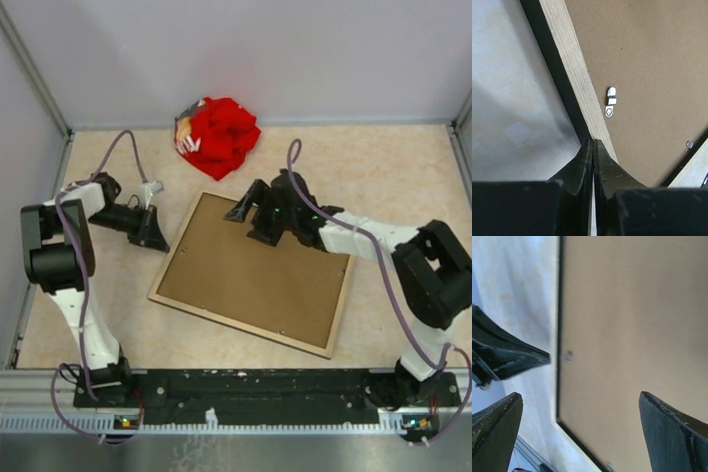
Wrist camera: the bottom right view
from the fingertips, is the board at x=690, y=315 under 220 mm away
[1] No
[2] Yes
[2]
